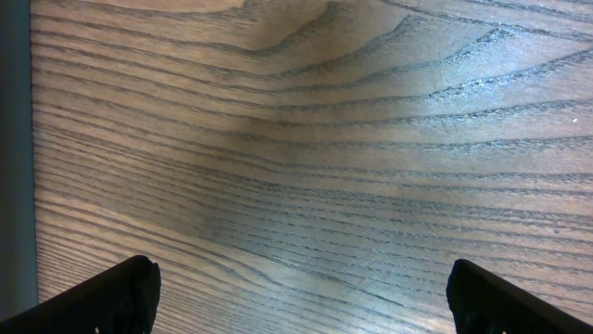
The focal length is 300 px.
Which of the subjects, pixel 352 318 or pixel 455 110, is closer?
pixel 455 110

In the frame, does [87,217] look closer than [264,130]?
No

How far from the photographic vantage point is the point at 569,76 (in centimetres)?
10.9

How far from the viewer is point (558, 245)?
12.4 centimetres

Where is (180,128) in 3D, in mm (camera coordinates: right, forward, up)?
(-58, 147, 19)

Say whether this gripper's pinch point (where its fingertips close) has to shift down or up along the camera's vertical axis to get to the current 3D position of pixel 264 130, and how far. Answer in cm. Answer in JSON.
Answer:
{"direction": "up", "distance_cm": 5.1}

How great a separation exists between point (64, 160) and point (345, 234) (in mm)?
160

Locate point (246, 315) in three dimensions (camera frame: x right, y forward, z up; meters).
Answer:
(-0.029, 0.168, -0.083)

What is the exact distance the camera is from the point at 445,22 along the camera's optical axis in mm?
113

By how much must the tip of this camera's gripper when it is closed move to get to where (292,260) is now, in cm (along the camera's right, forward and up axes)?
(-0.2, 5.7, -1.3)

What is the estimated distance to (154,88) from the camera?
5.71 inches

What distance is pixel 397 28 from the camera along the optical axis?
0.117 metres

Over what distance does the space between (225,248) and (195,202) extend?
0.029 m

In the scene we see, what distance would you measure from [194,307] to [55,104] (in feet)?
0.444

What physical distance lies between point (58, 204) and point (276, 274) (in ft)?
0.447

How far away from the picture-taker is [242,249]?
157mm

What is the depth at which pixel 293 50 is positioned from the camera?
0.417 ft

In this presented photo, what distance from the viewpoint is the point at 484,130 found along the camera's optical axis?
119mm

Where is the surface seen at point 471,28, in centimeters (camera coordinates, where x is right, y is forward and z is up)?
(6.5, 11.1, 5.2)

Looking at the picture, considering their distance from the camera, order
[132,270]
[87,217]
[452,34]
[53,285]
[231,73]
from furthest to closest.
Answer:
[53,285]
[87,217]
[231,73]
[452,34]
[132,270]

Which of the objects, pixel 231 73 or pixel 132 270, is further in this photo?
pixel 231 73

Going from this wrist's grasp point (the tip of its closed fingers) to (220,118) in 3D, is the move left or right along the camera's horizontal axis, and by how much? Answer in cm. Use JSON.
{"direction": "left", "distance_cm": 3.5}

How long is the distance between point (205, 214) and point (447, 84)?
0.128 meters

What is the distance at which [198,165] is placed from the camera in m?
0.150

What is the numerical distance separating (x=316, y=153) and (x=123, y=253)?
0.131 m

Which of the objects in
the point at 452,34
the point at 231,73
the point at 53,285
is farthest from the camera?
the point at 53,285

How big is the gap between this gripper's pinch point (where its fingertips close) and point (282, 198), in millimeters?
54
